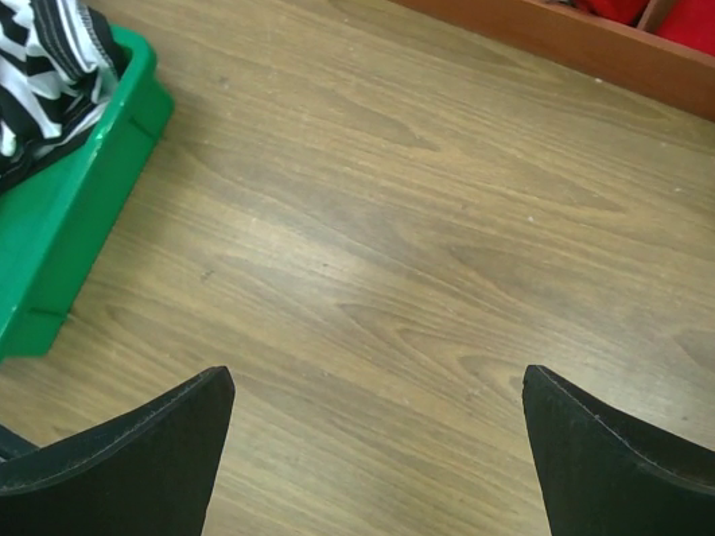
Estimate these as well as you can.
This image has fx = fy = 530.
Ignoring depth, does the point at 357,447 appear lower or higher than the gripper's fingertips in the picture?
lower
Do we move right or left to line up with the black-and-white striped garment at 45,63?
left
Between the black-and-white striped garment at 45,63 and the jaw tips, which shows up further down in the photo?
the jaw tips
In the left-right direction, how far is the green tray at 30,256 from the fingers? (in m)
left 0.225 m
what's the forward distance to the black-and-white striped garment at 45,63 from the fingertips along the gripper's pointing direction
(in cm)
28.6 cm
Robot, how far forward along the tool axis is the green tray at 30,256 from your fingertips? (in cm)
16.0 cm
